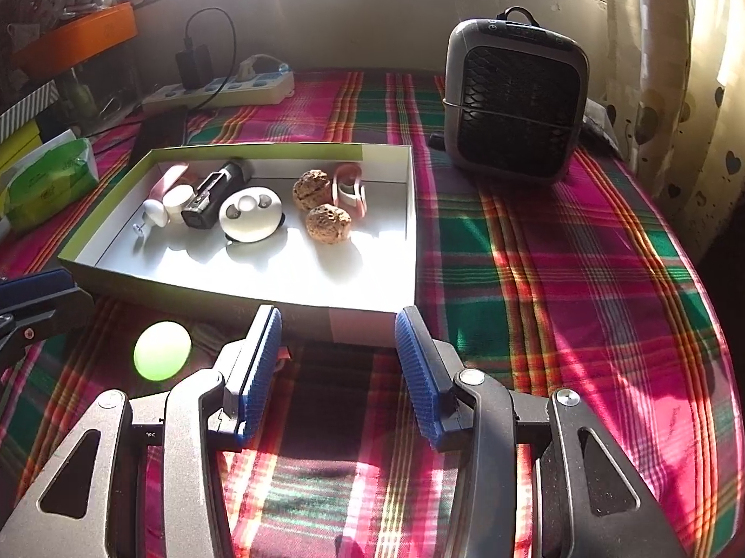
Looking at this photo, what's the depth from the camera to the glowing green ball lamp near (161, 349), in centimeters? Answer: 13.7 centimeters
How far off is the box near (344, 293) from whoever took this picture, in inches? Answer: 7.5 inches
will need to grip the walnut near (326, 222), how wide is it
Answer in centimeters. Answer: 2.9 centimeters
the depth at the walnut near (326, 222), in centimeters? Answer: 20.4 centimeters
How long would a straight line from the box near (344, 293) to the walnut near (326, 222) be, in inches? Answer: 1.8 inches
